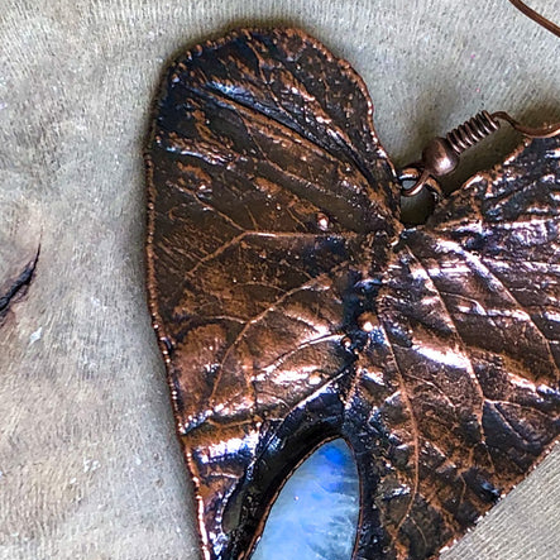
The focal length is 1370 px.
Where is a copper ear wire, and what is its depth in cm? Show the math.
Pixel: (484, 120)
Edge pixels: (416, 194), (558, 27)
Size in the image = √((558 − 416)² + (194 − 27)²) = 219 px
Physical size ≈ 1.8 cm
Depth = focal length × physical size / size in the image = 1370 × 1.8 / 219 = 11.3 cm
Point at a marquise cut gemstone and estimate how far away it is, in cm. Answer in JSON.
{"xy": [300, 558], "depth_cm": 10.9}
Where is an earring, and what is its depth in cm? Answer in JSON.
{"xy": [362, 349], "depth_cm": 11.4}
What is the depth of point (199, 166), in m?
0.11
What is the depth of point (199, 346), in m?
0.11
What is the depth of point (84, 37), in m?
0.11
